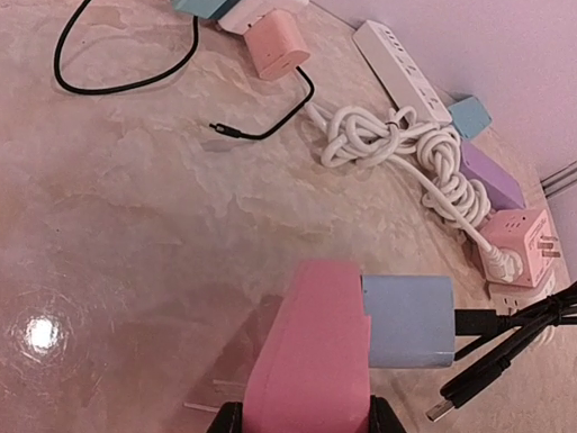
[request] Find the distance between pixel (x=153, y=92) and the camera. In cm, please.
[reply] 25.4 centimetres
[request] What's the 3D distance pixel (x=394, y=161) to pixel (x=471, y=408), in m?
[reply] 0.240 metres
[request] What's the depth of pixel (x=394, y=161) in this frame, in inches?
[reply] 14.3 inches
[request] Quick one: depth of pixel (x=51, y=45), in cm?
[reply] 22.0 centimetres
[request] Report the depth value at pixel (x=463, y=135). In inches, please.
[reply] 17.7 inches
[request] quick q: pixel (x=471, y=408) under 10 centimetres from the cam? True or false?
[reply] False
